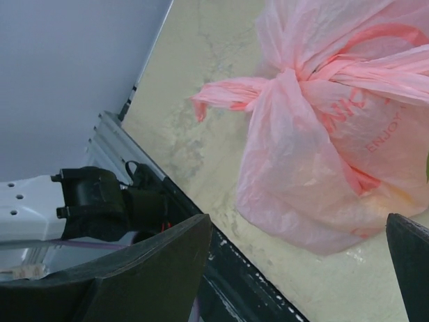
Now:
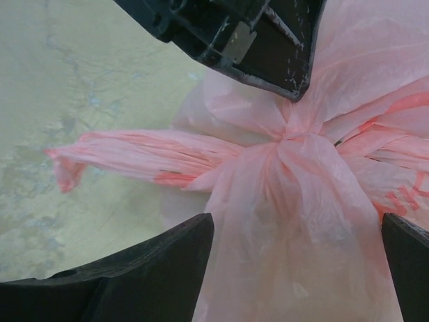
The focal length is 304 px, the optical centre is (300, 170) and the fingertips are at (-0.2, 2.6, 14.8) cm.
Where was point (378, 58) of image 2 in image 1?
[336, 4]
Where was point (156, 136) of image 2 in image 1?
[233, 81]
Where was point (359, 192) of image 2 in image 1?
[304, 105]
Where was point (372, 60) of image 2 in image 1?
[332, 7]
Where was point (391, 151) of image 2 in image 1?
[343, 74]
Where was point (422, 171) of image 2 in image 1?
[356, 87]
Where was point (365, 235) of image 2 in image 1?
[306, 130]
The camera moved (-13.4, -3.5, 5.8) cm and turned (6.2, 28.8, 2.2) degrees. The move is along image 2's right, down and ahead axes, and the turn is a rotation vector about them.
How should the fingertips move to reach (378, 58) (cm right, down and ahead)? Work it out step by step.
In image 1: (336, 4)
Lens distortion: small
With the camera's turn undone = (336, 4) rotated by (-6.2, -28.8, -2.2) degrees = (173, 36)
Parallax in x = 173 - 378 = -205 px
Pixels from centre = 173 - 300 = -127 px
Depth = (focal length × move right - pixels from centre × move ahead) / parallax = (304 × (-13.4) - (-127) × 5.8) / (-205) = (-4073.6 - (-736.6)) / (-205) = -3337 / (-205) = 16.3 cm
Right of the camera = (x - centre x) × depth / focal length = (378 - 300) × 16.3 / 304 = 4.2 cm
Down from the camera = (y - centre y) × depth / focal length = (58 - 170) × 16.3 / 304 = -6.0 cm
From the fingertips = (right, down, depth) - fingertips = (4.2, -6.0, 16.3) - (-0.2, 2.6, 14.8) = (4.4, -8.6, 1.5) cm
Between the fingers? no
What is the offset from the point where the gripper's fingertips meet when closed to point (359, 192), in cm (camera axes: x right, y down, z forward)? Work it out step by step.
In image 1: (304, 105)
Lens distortion: small
With the camera's turn undone = (304, 105) rotated by (-6.2, -28.8, -2.2) degrees = (137, 136)
Parallax in x = 137 - 359 = -222 px
Pixels from centre = 137 - 300 = -163 px
Depth = (focal length × move right - pixels from centre × move ahead) / parallax = (304 × (-13.4) - (-163) × 5.8) / (-222) = (-4073.6 - (-945.4)) / (-222) = -3128.2 / (-222) = 14.1 cm
Right of the camera = (x - centre x) × depth / focal length = (359 - 300) × 14.1 / 304 = 2.7 cm
Down from the camera = (y - centre y) × depth / focal length = (192 - 170) × 14.1 / 304 = 1.0 cm
From the fingertips = (right, down, depth) - fingertips = (2.7, 1.0, 14.1) - (-0.2, 2.6, 14.8) = (2.9, -1.6, -0.7) cm
Between the fingers? maybe
